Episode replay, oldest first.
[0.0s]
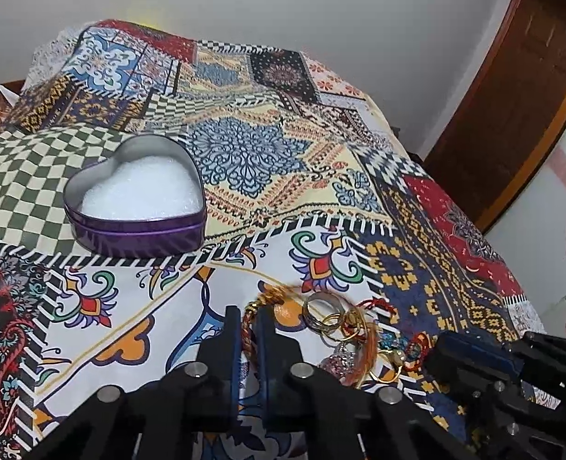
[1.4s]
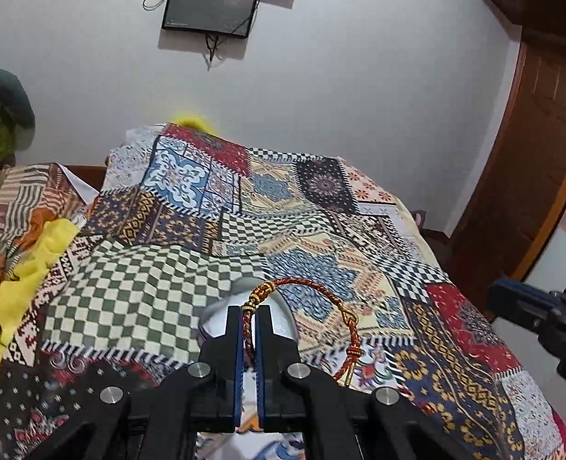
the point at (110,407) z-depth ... 5.2 cm
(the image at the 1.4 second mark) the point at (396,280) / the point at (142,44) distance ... 139.7 cm
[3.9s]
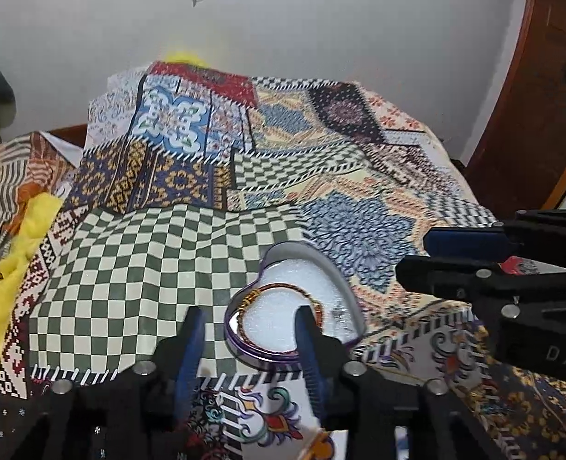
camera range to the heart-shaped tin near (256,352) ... 17.6 cm
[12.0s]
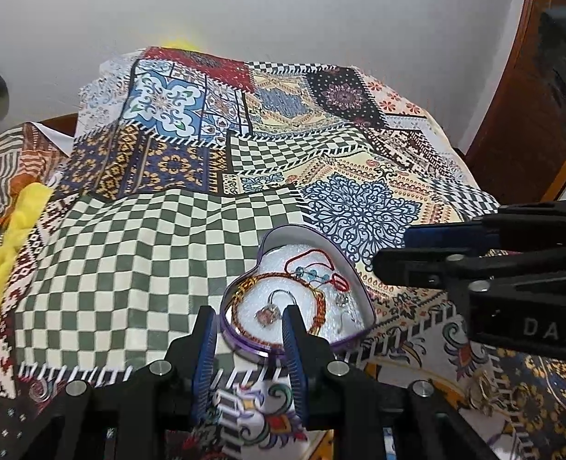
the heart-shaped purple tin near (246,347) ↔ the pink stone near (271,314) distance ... 2.8 cm
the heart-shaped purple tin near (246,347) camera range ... 16.2 cm
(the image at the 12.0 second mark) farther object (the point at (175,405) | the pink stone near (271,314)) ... the pink stone near (271,314)
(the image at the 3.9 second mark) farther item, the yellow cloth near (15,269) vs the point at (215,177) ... the point at (215,177)
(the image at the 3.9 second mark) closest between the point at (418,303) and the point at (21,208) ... the point at (418,303)
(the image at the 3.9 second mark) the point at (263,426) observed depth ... 15.5 cm
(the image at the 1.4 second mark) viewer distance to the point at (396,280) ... 38.6 cm
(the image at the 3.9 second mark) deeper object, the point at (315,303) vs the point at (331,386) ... the point at (315,303)
